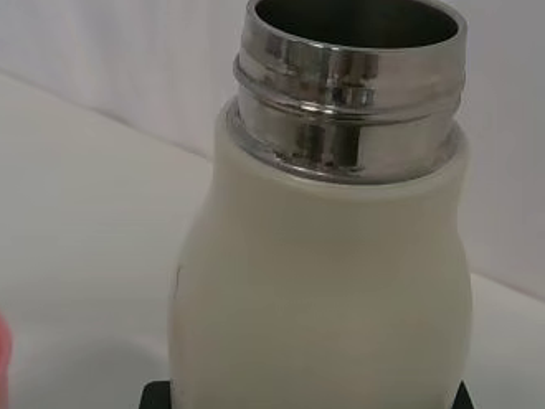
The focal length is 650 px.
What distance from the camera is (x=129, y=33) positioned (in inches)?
19.80

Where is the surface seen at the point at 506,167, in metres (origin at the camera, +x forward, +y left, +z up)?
(0.400, -0.144, 0.023)

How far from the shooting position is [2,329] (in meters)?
0.25

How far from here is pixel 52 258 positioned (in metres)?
0.41

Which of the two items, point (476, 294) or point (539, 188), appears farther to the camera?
point (476, 294)

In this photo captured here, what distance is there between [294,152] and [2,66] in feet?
1.86

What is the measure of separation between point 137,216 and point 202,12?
0.15 m

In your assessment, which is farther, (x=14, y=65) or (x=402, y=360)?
(x=14, y=65)

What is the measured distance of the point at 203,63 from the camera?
482mm

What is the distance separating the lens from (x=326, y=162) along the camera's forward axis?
10.8cm

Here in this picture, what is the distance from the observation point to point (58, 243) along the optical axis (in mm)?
423

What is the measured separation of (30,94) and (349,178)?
0.53 m

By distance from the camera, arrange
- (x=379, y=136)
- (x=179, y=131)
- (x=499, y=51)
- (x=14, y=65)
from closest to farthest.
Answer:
(x=379, y=136)
(x=499, y=51)
(x=179, y=131)
(x=14, y=65)

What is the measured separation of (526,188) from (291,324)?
0.32m

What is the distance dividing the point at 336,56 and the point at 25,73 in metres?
0.55

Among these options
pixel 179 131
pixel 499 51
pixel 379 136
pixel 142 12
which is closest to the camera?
pixel 379 136

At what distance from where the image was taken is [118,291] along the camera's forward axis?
1.291 ft

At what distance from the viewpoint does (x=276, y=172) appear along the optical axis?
0.11m

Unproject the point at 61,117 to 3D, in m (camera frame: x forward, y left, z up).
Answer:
(0.555, 0.180, 0.074)

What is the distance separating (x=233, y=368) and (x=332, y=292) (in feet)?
0.09

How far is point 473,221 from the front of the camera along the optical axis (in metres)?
0.43

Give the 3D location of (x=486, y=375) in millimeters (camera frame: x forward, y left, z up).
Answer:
(373, -123, -98)

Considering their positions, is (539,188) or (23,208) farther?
(23,208)
